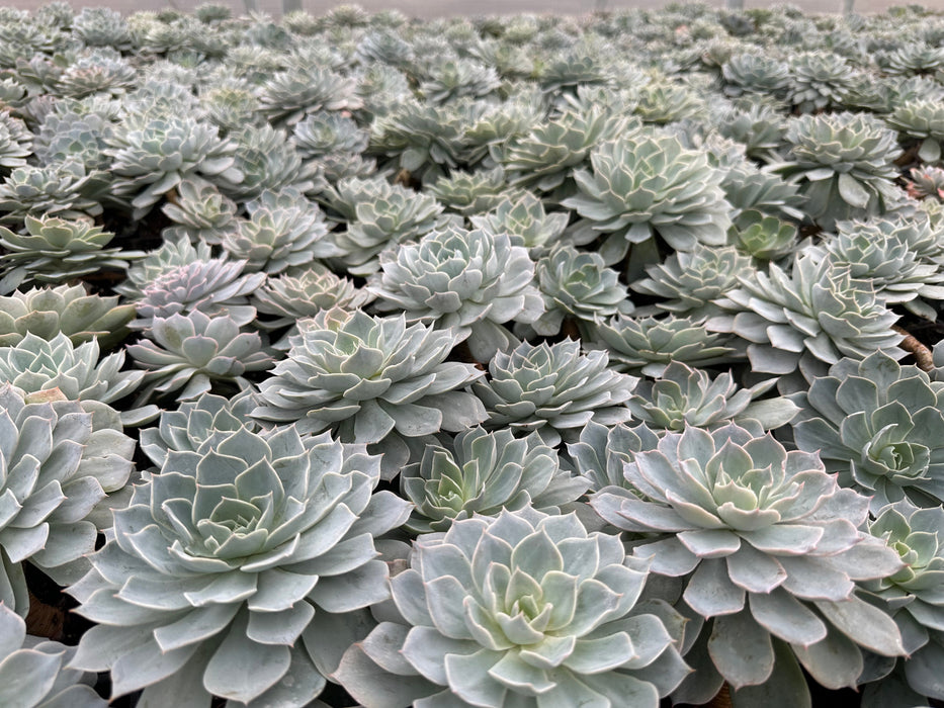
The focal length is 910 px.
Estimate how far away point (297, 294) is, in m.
0.746
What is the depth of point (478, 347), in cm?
69.8
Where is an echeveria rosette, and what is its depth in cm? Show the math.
Location: (370, 383)
Edges: (263, 381), (480, 402)
Apparent size = sqrt((480 - 263)**2 + (402 - 381)**2) = 218 px
Actual size ~ 14.5 cm
Depth = focal length * actual size / apparent size = 910 * 14.5 / 218 = 60.5 cm
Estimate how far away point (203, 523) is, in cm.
48.0
